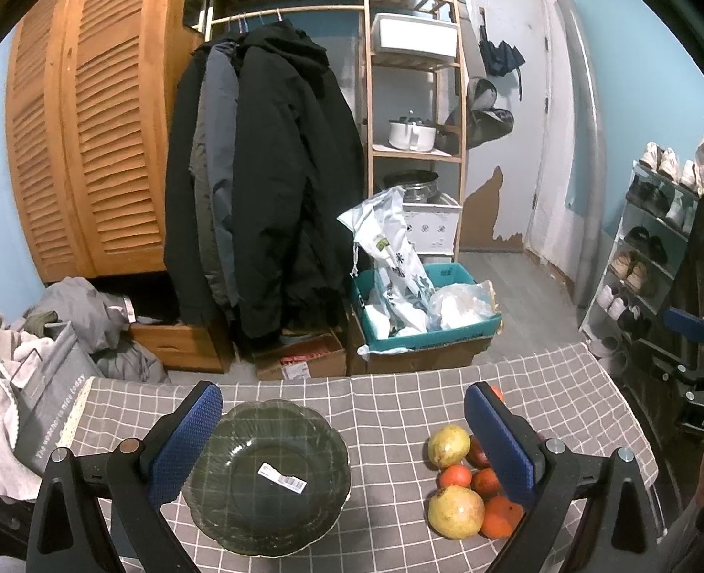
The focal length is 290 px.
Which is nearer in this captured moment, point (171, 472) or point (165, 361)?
point (171, 472)

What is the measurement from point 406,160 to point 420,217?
34.0 centimetres

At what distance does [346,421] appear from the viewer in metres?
0.42

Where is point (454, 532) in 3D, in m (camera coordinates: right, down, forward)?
(0.129, 0.295, 0.246)

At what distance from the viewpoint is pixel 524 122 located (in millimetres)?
1390

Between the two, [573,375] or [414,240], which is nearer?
[573,375]

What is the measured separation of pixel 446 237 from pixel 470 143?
347mm

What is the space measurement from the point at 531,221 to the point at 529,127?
666 millimetres

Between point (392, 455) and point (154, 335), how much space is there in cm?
86.3

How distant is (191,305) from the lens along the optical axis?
2.176 feet

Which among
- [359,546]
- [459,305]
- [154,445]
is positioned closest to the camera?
[154,445]

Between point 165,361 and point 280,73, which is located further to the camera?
point 165,361

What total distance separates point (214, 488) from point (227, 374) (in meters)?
0.66

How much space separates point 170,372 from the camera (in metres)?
0.92

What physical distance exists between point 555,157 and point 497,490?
6.330ft

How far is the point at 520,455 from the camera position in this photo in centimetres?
6.3

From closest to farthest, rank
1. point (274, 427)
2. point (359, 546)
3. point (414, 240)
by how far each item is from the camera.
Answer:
point (359, 546), point (274, 427), point (414, 240)

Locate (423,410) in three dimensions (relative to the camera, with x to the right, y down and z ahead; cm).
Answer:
(12.4, 20.8, 45.7)

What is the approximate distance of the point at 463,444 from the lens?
0.34 metres

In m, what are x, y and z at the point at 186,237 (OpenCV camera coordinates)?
(-0.380, -0.115, 0.594)

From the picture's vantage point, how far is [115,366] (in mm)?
666

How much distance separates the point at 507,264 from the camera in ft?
5.68

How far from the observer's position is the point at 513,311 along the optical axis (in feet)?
4.31
